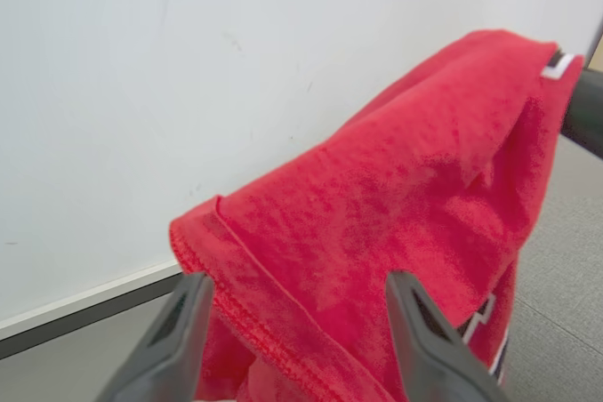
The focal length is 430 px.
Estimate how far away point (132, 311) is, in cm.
77.5
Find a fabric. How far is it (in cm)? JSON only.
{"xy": [413, 196], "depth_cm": 12.6}
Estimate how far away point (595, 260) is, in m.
0.425
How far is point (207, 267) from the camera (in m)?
0.124
